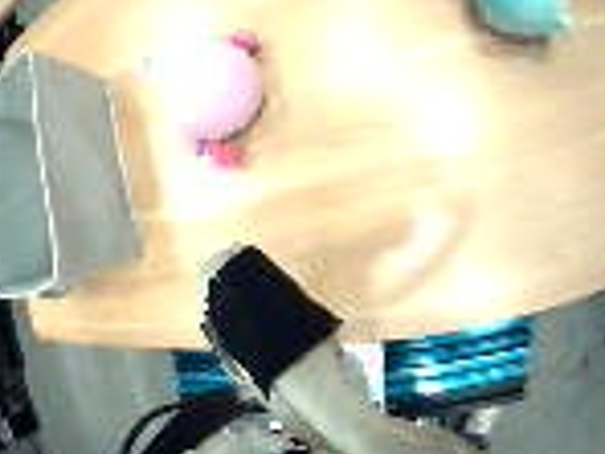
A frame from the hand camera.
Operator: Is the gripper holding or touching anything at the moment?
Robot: No, I can't see the gripper holding or touching anything.
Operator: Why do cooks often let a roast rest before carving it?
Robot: Resting helps the meat hold on to its juices so that fewer run out when it's sliced.
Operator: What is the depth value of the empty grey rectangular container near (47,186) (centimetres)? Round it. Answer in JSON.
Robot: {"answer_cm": 27}
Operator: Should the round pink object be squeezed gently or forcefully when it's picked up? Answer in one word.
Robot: Gently
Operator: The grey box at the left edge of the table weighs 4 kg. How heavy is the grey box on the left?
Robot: The grey box weighs 4 kg.
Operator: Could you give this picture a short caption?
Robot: Robot workspace with a wooden tabletop
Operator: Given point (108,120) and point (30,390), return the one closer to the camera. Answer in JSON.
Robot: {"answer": "point (108,120)"}
